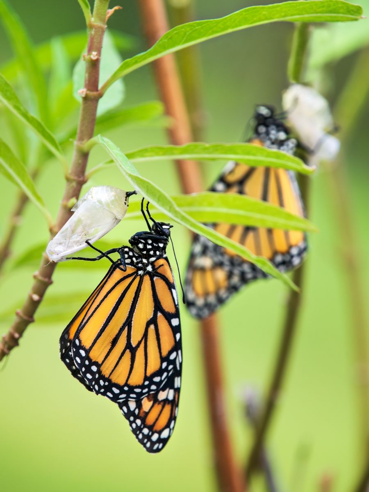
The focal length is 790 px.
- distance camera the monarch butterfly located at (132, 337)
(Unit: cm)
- The monarch butterfly located at (132, 337) sits about 22.7 cm away.
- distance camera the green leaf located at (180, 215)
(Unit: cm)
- The green leaf located at (180, 215) sits about 16.6 cm away.
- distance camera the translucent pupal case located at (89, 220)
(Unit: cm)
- The translucent pupal case located at (89, 220) sits about 17.6 cm away.
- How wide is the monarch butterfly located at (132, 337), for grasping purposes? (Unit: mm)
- 34 mm wide.
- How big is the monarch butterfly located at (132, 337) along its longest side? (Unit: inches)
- Probably 2.8 in.
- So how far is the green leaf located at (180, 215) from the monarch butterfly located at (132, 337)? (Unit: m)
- I get 0.071 m.
